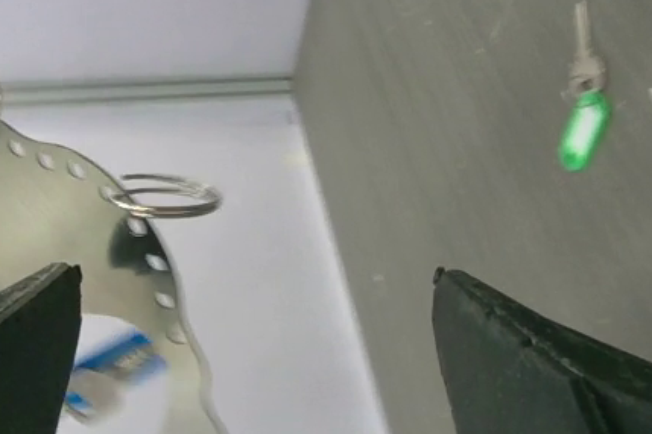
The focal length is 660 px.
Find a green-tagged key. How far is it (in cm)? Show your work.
Pixel: (588, 120)
Opposite edges: (568, 170), (600, 91)
Apparent size = √((600 - 568)² + (170 - 91)²) = 85 px
True size ≈ 5.0 cm
Distance = focal length × true size / apparent size = 660 × 5.0 / 85 = 38.8 cm
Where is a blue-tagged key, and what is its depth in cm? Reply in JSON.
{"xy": [128, 357], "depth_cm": 16.6}
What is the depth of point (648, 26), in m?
0.321
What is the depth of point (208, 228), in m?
0.887
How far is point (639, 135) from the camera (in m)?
0.333
